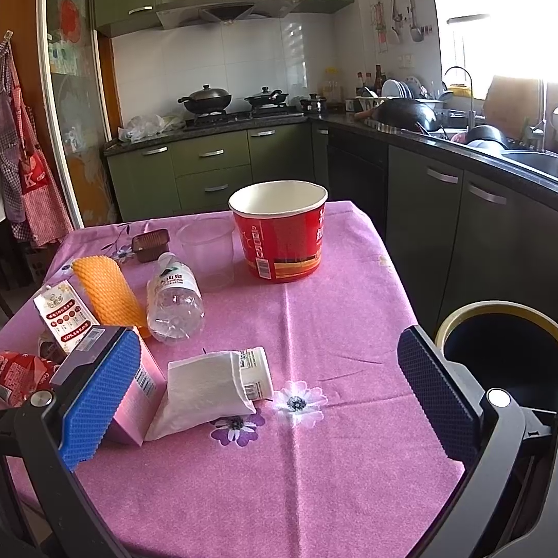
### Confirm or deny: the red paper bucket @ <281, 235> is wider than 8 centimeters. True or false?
true

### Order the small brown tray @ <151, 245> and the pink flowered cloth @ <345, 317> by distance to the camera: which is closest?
the pink flowered cloth

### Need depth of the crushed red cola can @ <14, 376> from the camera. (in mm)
roughly 216 millimeters

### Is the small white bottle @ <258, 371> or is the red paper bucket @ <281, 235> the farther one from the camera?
the red paper bucket

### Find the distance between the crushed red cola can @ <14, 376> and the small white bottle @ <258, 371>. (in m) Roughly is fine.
roughly 0.24 meters

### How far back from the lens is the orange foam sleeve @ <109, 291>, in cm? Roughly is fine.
roughly 34 centimeters

